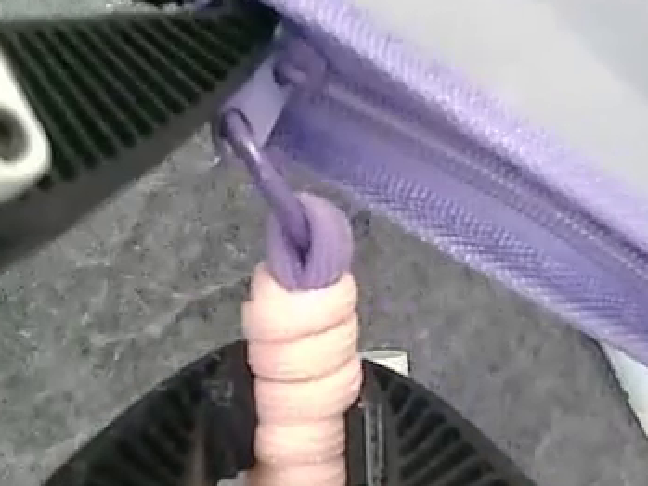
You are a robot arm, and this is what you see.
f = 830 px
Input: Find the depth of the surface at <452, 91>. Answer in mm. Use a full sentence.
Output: The range from the camera to the surface at <452, 91> is 125mm.
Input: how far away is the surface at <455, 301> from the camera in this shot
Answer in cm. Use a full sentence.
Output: The z-distance from the camera to the surface at <455, 301> is 29.3cm.
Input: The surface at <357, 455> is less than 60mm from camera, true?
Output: nope
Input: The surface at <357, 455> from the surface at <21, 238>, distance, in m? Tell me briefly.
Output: Straight-line distance, the surface at <357, 455> to the surface at <21, 238>: 0.055m.
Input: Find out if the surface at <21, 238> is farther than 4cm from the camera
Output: yep
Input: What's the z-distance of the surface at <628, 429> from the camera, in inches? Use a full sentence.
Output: The surface at <628, 429> has a depth from the camera of 12.2in.
